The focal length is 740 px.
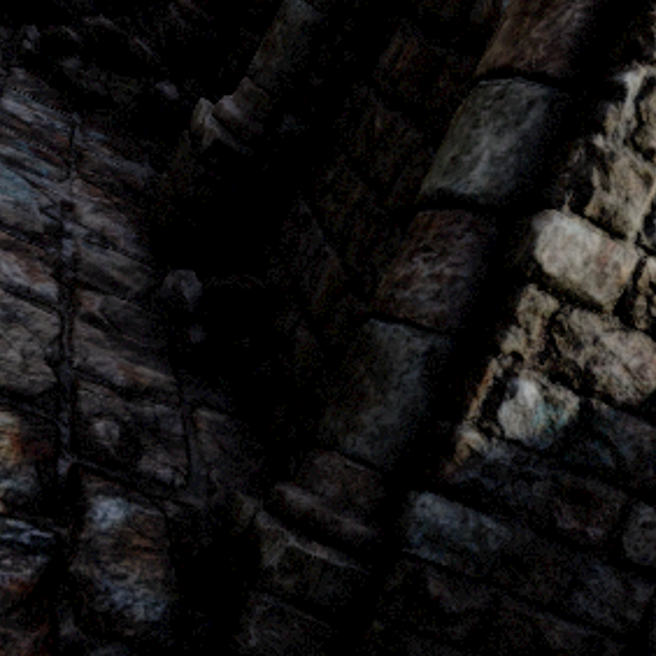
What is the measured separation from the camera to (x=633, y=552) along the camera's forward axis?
148 inches

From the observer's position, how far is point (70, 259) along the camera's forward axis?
627 centimetres

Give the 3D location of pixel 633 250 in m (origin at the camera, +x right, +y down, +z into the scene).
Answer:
(1.28, -0.27, 3.77)

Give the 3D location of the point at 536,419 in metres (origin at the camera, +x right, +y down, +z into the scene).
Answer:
(0.90, 0.46, 3.64)

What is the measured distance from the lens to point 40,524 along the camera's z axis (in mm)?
3546

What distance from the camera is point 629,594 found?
12.4 feet

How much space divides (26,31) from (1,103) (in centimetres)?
244

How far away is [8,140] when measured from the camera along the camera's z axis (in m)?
7.59

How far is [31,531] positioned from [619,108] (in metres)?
3.27

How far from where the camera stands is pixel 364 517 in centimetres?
368

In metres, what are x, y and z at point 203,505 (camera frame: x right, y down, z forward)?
(-0.78, 1.12, 4.51)

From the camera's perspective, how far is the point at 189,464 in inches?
189

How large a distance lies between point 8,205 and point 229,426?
2863 mm

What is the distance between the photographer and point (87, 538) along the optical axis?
3.66 meters

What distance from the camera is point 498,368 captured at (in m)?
3.58
